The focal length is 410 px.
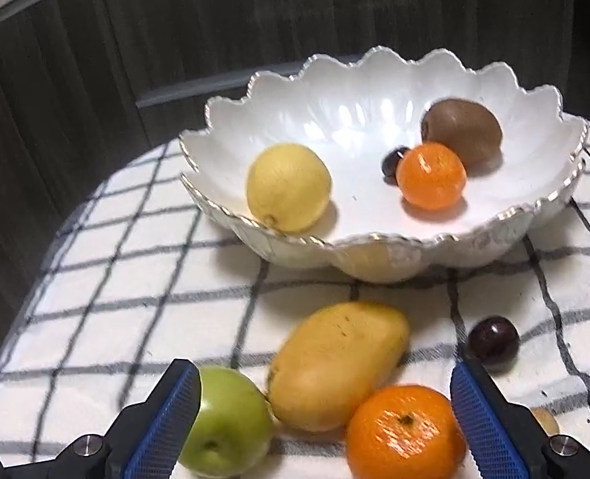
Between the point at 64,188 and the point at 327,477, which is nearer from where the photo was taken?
the point at 327,477

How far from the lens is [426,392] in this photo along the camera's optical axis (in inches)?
5.57

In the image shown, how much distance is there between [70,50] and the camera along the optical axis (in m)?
0.767

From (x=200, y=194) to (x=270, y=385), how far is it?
0.114m

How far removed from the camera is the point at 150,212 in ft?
1.118

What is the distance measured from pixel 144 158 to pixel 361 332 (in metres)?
0.354

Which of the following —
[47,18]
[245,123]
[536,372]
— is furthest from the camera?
[47,18]

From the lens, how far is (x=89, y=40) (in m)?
0.756

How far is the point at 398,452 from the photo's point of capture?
12.6 centimetres

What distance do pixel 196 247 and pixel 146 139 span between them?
74.4cm

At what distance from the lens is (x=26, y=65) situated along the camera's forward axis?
77.9cm

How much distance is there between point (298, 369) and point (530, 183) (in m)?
0.214

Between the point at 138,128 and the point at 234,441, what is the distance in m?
0.914

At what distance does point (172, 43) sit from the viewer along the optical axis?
777 mm

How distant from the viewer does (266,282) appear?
0.823 ft

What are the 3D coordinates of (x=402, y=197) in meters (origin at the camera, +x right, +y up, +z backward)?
(0.077, 0.031, -0.284)

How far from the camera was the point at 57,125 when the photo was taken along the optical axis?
0.891m

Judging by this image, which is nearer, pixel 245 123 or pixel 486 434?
pixel 486 434

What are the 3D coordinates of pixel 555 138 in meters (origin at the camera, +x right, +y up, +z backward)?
(0.184, 0.075, -0.241)

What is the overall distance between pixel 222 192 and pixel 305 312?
0.329ft

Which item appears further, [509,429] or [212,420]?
[212,420]

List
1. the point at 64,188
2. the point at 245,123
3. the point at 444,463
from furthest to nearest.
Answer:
the point at 64,188 → the point at 245,123 → the point at 444,463

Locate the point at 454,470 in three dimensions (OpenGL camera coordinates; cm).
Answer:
(5.9, -8.6, -12.6)
